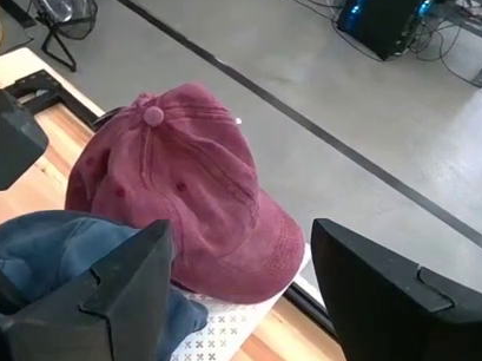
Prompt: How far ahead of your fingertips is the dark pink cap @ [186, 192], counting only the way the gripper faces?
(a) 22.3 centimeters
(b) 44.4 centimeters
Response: a

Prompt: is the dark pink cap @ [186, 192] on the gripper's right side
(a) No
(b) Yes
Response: a

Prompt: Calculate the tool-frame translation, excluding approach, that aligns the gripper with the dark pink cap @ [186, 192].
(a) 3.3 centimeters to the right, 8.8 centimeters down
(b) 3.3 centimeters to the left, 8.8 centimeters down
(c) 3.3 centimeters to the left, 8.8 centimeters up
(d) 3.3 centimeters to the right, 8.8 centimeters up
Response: b

